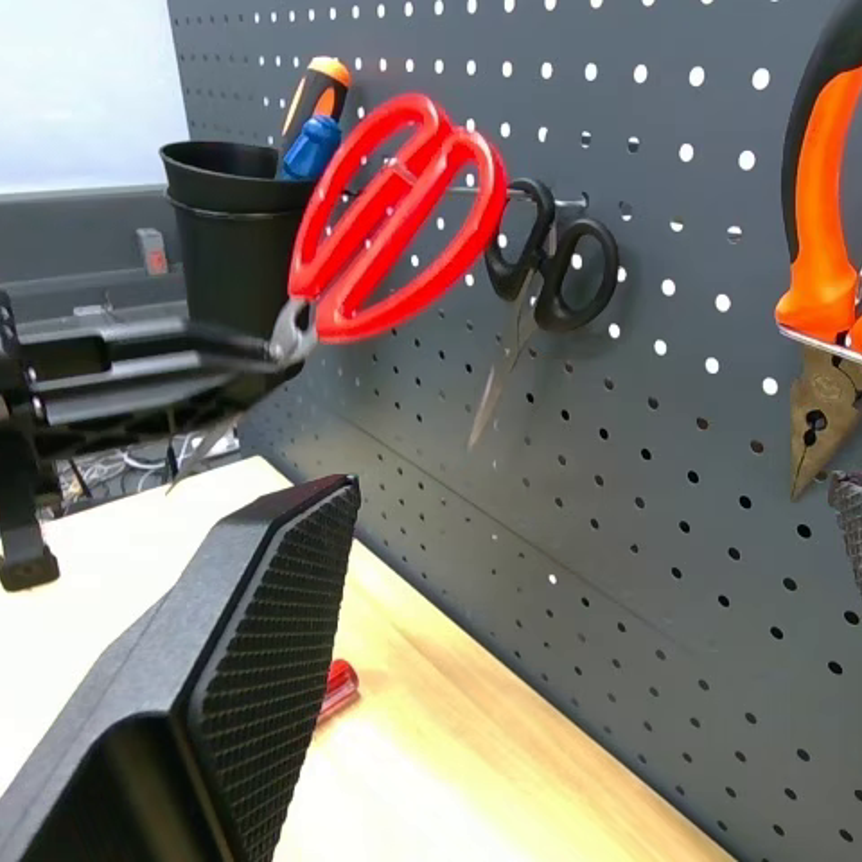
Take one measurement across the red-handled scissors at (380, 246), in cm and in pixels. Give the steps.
Physical span ≈ 8.3 cm
Endpoints: (315, 344), (460, 127)
Span in the image = sqrt((460 - 315)^2 + (344 - 127)^2) = 261 px
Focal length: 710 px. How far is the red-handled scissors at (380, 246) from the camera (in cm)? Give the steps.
Depth = focal length * physical span / span in the image = 710 * 8.3 / 261 = 22.6 cm
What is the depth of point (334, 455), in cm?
53.9
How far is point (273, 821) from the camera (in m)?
0.072
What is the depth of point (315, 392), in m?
0.534
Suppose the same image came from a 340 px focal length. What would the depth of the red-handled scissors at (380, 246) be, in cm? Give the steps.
Depth = focal length * physical span / span in the image = 340 * 8.3 / 261 = 10.8 cm
